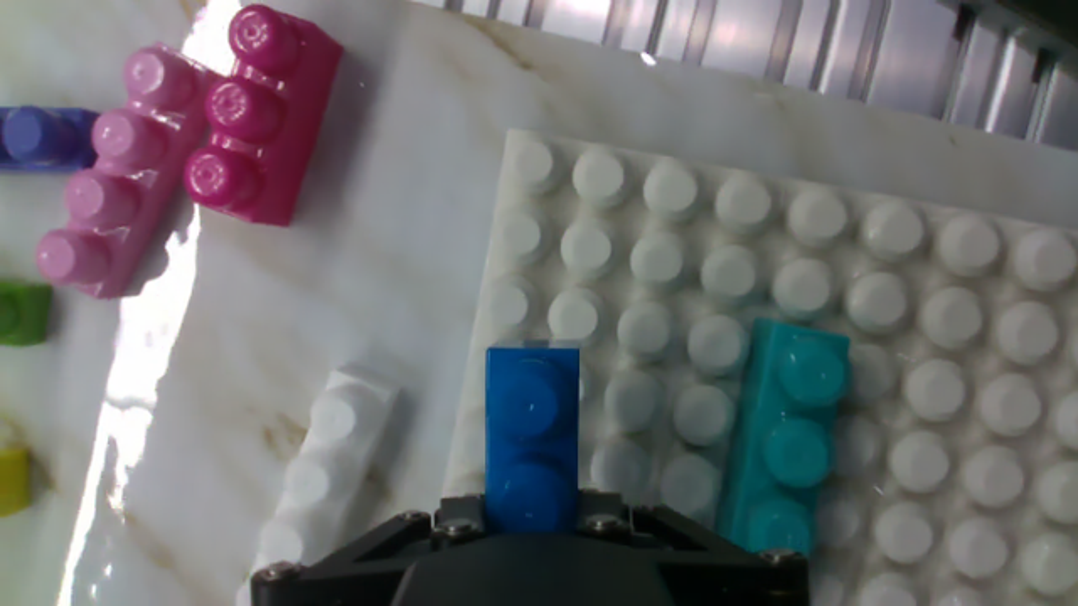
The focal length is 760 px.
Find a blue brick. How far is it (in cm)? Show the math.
Pixel: (795, 384)
Endpoints: (735, 431), (833, 449)
Size in the image = sqrt((833 - 735)^2 + (449 - 431)^2) = 100 px
Real size ≈ 4.2 cm
Distance = focal length * real size / size in the image = 760 * 4.2 / 100 = 31.9 cm
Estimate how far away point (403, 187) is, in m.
0.38
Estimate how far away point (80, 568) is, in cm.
40.2
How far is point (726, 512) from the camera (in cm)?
33.0
